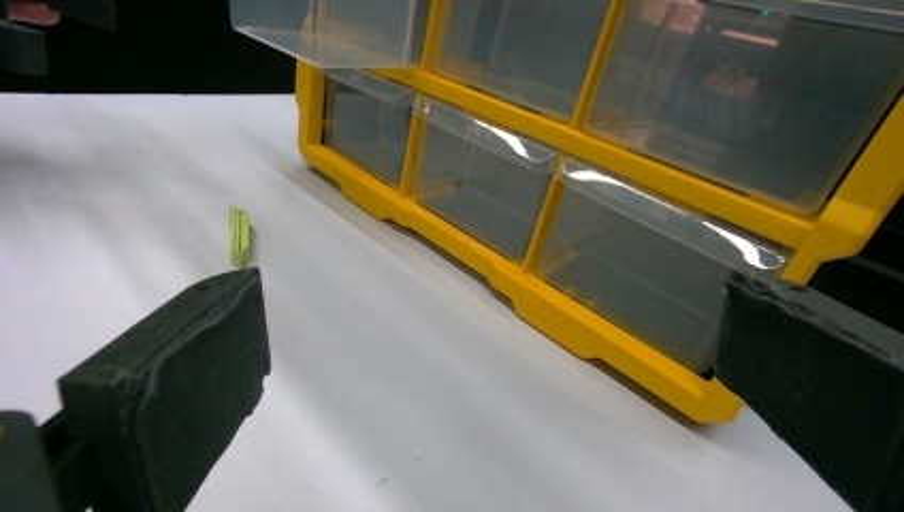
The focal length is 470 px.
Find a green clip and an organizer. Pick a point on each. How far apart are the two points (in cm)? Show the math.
Green clip: pixel (239, 246), depth ≈ 28.6 cm
Organizer: pixel (691, 201), depth ≈ 22.1 cm
Difference in the image plane ≈ 24.7 cm
Depth difference = 28.6 - 22.1 = 6.5 cm
Straight-line distance = √(difference in the image plane² + depth difference²) = √(24.7² + 6.5²) = 25.5 cm
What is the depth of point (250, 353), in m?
0.080
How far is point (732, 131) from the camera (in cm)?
21.0
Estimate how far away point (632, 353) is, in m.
0.253
